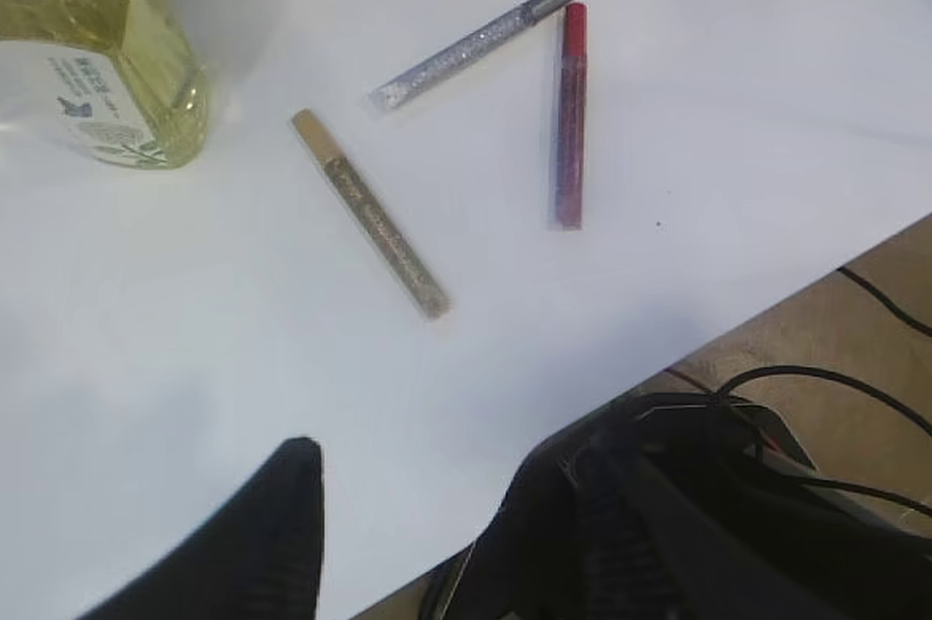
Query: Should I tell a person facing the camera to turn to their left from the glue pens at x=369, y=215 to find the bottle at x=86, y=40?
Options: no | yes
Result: no
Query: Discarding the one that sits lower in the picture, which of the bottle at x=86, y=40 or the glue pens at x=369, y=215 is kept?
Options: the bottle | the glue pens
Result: the bottle
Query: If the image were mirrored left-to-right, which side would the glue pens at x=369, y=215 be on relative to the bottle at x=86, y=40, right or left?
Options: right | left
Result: left
